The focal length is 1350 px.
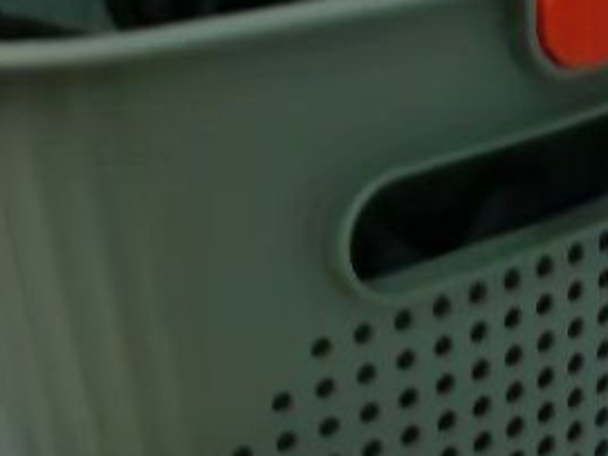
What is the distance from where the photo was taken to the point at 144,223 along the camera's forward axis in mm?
261

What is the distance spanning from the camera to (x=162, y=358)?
0.27m

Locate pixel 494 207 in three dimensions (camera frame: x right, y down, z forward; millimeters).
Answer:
(43, -5, 303)

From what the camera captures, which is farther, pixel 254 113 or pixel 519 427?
pixel 519 427

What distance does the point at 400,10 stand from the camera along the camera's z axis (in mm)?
267

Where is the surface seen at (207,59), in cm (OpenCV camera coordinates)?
(-1.7, -3.0, 25.3)

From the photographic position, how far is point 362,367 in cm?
30.2

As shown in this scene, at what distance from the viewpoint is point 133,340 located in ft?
0.89

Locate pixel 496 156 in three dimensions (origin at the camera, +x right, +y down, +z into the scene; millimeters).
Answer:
(43, -16, 300)

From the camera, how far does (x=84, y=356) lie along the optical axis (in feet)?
0.89

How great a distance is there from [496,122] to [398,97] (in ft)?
0.09

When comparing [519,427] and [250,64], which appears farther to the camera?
[519,427]

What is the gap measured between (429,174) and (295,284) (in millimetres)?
40

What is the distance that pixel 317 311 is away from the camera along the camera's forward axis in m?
0.28

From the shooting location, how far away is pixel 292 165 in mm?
268

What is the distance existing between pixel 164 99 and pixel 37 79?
0.072 ft

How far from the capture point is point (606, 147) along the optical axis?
0.32m

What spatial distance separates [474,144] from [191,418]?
0.08 metres

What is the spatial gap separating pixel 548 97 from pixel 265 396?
0.09 metres

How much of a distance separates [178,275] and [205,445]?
4.1cm
